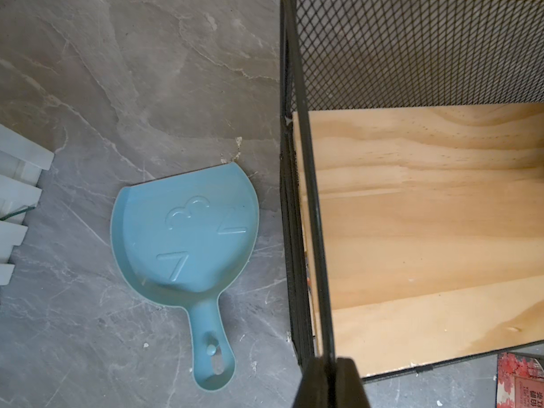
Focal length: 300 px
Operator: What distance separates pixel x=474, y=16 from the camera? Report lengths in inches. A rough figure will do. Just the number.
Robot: 5
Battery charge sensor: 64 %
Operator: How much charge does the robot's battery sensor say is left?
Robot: The battery sensor reads 64 %.
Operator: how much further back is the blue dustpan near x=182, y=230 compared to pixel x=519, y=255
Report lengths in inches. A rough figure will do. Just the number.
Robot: 7
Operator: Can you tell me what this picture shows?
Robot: A light blue dustpan lies on a grey marbled floor beside a black mesh-sided frame with a pale wooden base, with part of something white and slatted at the left and a red printed item in the bottom right corner.
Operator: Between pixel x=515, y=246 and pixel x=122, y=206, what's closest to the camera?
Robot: pixel x=515, y=246
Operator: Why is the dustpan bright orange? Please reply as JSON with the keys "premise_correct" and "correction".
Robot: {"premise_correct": false, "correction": "The dustpan is light blue, not bright orange."}
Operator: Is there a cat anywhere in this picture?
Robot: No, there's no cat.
